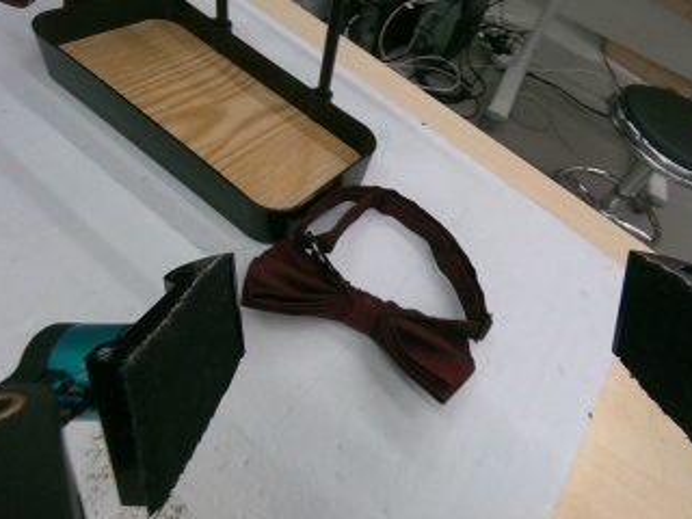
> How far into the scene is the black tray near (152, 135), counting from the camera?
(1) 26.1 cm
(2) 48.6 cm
1
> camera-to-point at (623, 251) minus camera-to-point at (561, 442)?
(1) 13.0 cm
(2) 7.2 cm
1
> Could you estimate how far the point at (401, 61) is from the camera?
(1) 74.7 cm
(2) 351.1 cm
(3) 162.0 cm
3
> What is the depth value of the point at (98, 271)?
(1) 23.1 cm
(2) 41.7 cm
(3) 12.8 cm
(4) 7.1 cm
1
